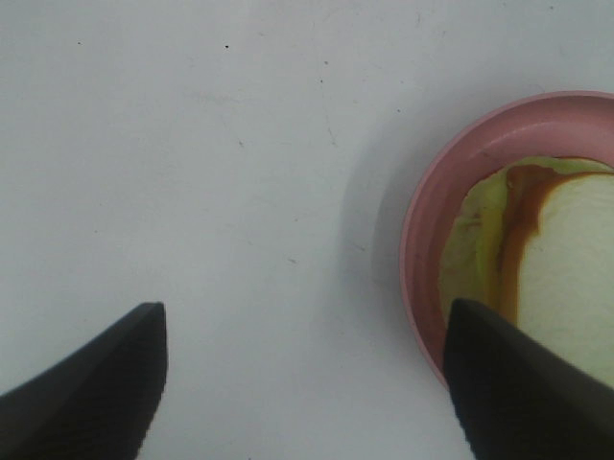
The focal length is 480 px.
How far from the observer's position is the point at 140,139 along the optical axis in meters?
0.305

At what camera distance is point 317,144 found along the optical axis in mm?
306

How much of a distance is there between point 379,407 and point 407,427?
20 millimetres

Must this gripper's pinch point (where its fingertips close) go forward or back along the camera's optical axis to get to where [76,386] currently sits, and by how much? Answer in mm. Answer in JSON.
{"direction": "back", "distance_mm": 42}

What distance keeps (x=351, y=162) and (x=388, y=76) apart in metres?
0.062

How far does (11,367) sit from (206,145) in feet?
0.584

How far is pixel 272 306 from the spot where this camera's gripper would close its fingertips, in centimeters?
17.9

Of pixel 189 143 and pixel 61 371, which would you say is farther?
pixel 189 143

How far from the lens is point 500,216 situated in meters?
0.271

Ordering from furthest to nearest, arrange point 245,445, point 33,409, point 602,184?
point 245,445, point 602,184, point 33,409

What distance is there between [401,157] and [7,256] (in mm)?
252

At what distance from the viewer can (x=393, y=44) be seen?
12.35 inches

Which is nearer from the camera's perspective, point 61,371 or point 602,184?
point 61,371

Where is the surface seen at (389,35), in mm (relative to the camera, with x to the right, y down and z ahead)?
(54, -115, 314)

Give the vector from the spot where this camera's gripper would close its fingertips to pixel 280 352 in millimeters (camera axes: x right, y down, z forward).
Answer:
(-16, 55, 173)

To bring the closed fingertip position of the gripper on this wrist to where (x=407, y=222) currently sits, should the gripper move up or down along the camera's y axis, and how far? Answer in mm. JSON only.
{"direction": "up", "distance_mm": 25}

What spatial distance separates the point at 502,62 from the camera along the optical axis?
0.314m

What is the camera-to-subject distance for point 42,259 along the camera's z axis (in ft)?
0.973

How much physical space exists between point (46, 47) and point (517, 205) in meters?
0.303

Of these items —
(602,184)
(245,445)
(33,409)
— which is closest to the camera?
(33,409)

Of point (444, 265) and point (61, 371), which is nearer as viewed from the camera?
point (61, 371)

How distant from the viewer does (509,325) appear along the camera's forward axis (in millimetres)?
103

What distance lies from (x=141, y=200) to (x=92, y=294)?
2.52 inches

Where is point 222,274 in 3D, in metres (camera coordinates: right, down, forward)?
(-0.053, 0.039, 0.297)

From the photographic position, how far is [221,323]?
0.294 meters

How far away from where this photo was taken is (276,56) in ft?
1.022

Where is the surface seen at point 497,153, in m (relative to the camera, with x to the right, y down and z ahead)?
(0.116, -0.035, 0.294)
